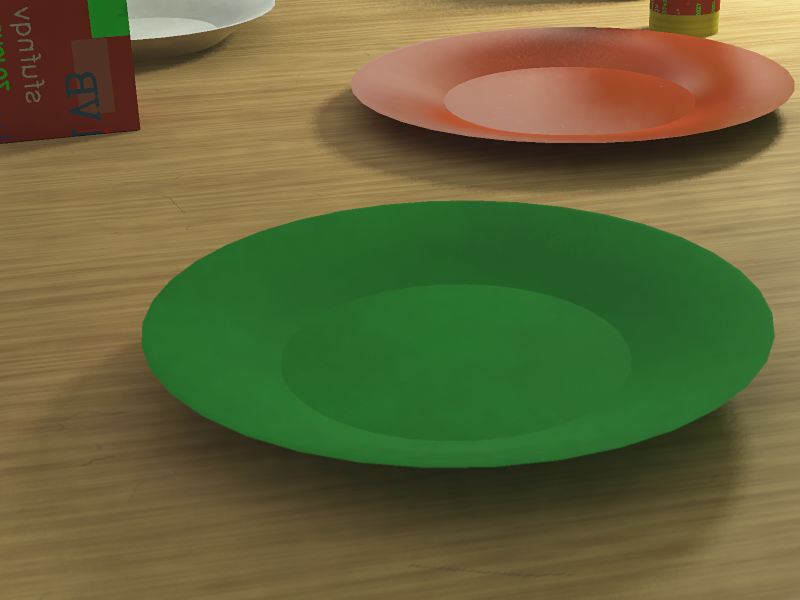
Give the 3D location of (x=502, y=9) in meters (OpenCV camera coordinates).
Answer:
(0.073, -0.207, 0.982)

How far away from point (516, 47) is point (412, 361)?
41.0cm

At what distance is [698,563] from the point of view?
363 millimetres

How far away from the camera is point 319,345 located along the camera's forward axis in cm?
48.0

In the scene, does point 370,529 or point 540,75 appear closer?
point 370,529

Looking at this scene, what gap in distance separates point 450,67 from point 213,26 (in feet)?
0.703

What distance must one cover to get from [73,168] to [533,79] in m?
0.270

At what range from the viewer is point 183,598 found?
1.166 ft

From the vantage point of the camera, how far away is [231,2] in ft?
3.153

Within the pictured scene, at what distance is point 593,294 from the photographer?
50.7 cm

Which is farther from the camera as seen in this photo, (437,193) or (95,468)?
(437,193)

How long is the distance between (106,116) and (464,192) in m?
0.213

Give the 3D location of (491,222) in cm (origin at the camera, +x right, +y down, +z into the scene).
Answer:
(3.6, -3.1, 54.8)

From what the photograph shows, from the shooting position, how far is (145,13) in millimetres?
973

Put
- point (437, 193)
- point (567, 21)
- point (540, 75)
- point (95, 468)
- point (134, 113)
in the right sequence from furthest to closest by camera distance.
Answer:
point (567, 21) → point (540, 75) → point (134, 113) → point (437, 193) → point (95, 468)

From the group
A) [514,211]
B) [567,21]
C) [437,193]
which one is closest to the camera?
[514,211]

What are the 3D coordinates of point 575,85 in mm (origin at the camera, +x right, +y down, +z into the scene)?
(99, -121, 778)

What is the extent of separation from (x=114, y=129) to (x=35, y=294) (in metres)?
0.212

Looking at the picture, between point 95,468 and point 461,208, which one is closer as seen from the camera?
point 95,468

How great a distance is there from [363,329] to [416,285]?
42mm

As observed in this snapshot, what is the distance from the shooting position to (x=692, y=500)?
39.1 centimetres

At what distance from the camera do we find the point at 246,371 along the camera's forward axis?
1.487 ft

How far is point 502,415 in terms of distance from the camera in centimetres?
43.1
